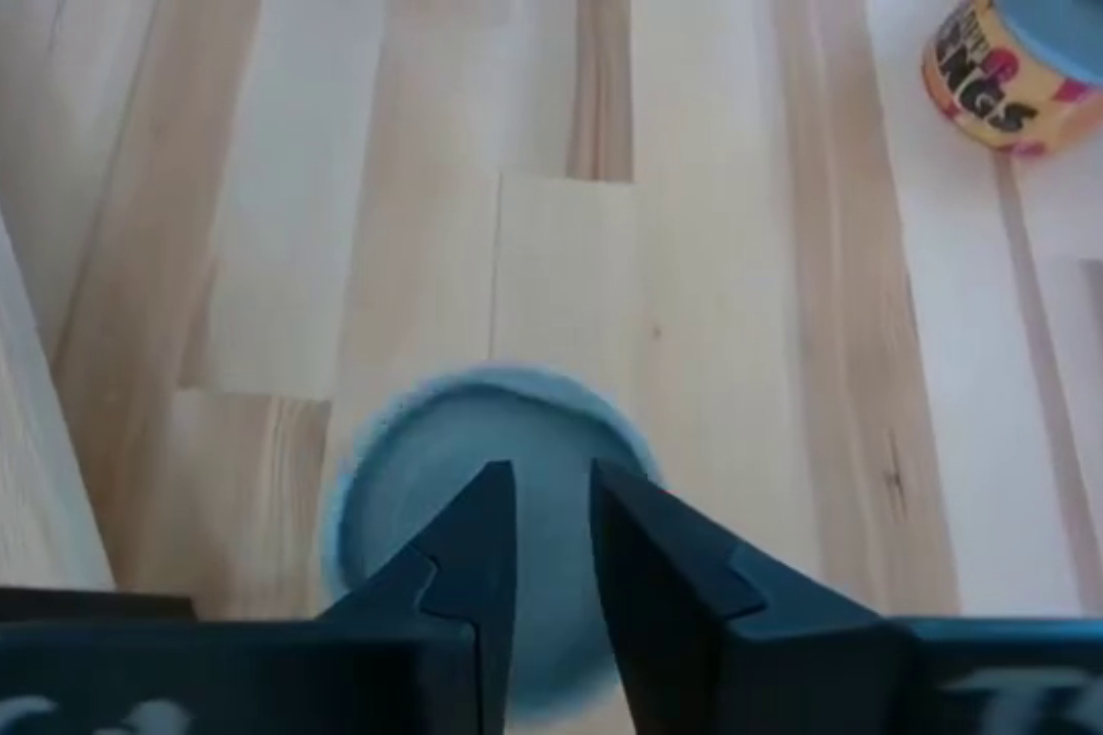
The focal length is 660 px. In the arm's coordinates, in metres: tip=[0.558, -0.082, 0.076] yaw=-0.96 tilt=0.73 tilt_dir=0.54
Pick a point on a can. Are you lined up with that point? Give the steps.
Can: at (1022, 88)
Going straight down, the gripper lands at: (512, 548)
Offset right in the picture ≈ 0.160 m
Offset up in the picture ≈ 0.137 m
Picture right, in the arm's axes = (cos(yaw), sin(yaw)) = (cos(-0.96), sin(-0.96)) = (0.574, -0.819)
Picture up, in the arm's axes = (-sin(yaw), cos(yaw)) = (0.819, 0.574)
Move = offset right × picture right + offset up × picture up = 0.160 × (0.574, -0.819) + 0.137 × (0.819, 0.574) = (0.204, -0.052) m
Target = tip + move = (0.558, -0.082) + (0.204, -0.052) = (0.762, -0.134) m
Length of the move = √(0.204² + (-0.052)²) = 0.211 m
Lined up (within 0.02 m)? 0.211 ≥ 0.02, so no
